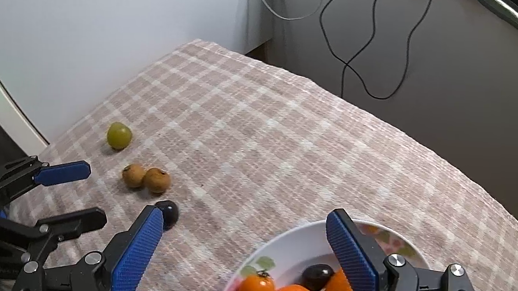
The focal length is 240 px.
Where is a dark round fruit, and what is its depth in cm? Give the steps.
Position in the image: (168, 208)
Edges: (164, 200), (173, 225)
Apparent size = √((173 − 164)² + (225 − 200)²) = 27 px
True size ≈ 2.4 cm
Distance from the camera = focal length × true size ÷ apparent size = 240 × 2.4 ÷ 27 = 21.3 cm
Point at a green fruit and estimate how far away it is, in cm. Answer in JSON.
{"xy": [118, 134], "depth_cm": 26.7}
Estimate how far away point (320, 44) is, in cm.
53.6
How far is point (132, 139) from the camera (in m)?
0.289
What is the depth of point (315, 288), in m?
0.146
